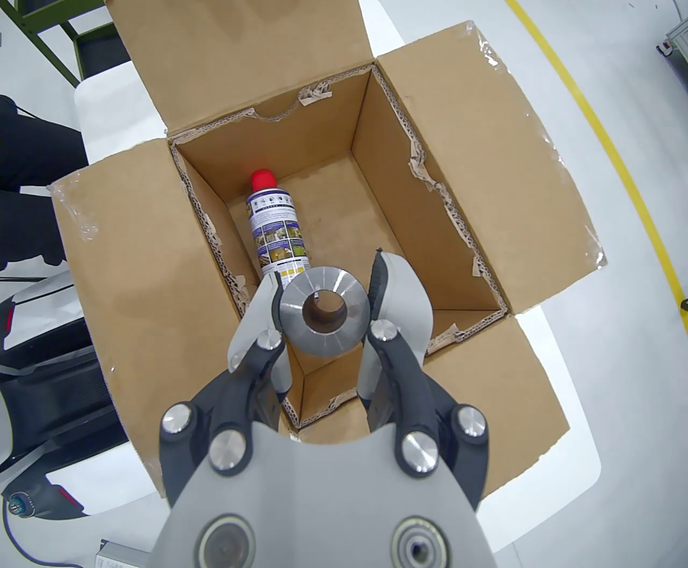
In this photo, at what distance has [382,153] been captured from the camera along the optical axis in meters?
0.32

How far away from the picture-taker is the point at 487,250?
0.24m

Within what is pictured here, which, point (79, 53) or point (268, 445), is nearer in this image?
point (268, 445)

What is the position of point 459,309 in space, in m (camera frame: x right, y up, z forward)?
(0.162, -0.042, 0.323)

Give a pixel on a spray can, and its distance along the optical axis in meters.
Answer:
(277, 225), 0.327 meters

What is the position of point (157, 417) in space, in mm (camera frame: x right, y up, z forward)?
(-143, -115, 206)

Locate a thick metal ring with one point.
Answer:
(351,328)

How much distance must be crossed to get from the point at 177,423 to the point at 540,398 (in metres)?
0.30

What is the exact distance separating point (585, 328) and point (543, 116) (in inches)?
42.42

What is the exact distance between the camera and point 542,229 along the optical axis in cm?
24.4

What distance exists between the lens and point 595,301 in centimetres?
109.2

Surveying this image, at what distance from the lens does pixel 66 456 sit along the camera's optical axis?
542mm

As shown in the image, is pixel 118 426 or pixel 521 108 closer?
pixel 521 108

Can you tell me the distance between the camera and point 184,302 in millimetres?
219

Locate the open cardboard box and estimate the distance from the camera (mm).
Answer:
(430,133), 253 mm

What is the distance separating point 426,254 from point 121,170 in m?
0.34

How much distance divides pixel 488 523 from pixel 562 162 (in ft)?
1.68

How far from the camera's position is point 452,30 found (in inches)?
10.10

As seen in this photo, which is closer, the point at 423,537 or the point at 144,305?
the point at 423,537

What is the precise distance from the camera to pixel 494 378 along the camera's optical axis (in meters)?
0.23
